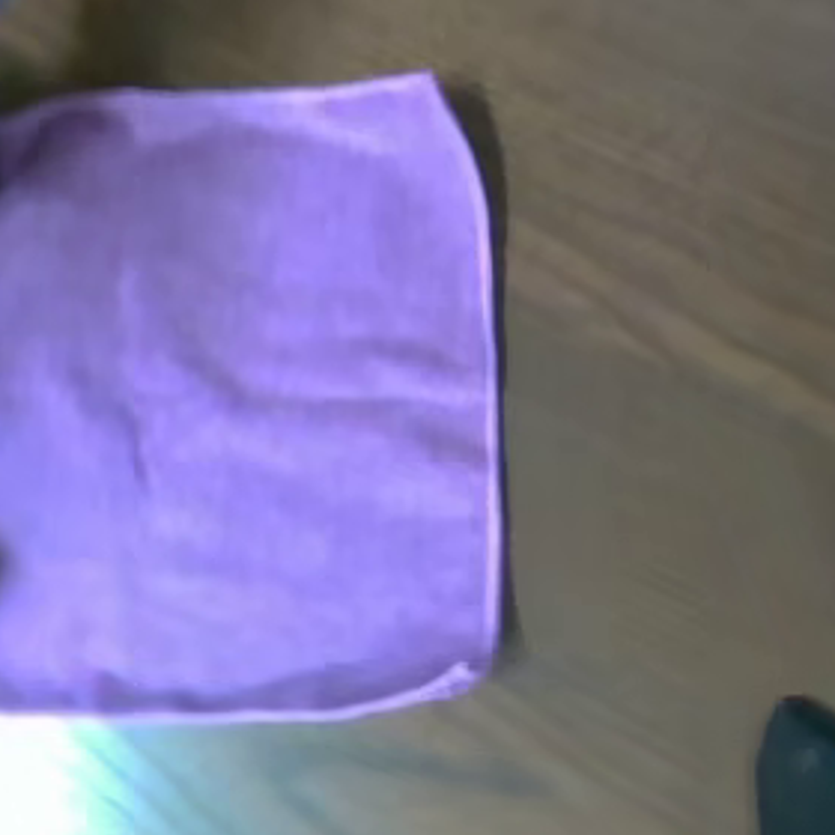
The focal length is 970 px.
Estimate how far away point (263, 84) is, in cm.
46.6
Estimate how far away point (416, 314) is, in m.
0.43
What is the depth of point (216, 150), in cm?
46.0
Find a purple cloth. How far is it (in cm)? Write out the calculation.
Position in the image: (168, 421)
Edges: (152, 93), (186, 718)
Span in pixels = √((186 - 152)² + (718 - 93)²) = 626 px
True span ≈ 29.2 cm
Distance = focal length · true span / span in pixels = 970 · 29.2 / 626 = 45.2 cm
